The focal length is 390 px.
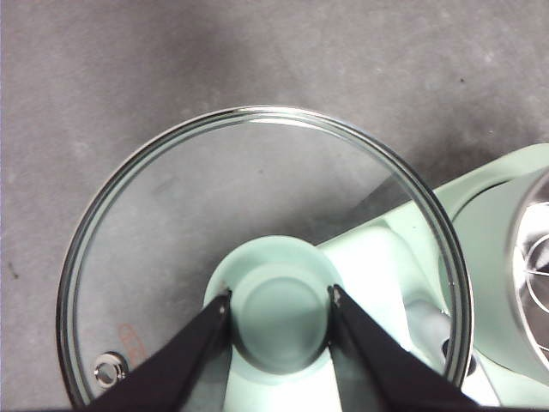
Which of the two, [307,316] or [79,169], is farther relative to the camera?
[79,169]

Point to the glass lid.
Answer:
[257,172]

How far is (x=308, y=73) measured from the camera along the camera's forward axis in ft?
1.267

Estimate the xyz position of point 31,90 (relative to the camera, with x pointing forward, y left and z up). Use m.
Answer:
(0.363, 0.232, 0.108)

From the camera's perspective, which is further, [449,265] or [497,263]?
[497,263]

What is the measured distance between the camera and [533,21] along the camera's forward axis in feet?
1.343

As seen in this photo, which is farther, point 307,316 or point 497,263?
point 497,263

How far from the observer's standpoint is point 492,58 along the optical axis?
15.75 inches

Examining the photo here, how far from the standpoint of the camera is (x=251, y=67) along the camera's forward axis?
38.3 cm

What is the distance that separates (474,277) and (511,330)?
0.039 meters

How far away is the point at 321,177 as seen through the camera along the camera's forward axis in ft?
1.221

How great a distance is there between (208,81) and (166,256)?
171 millimetres

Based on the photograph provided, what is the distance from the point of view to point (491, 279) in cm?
23.8

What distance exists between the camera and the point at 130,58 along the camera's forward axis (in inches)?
14.73

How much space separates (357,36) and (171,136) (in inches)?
11.82

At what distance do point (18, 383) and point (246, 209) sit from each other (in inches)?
9.51

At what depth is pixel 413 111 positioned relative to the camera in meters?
0.387

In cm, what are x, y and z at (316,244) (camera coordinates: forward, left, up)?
(36.4, -3.3, -3.5)
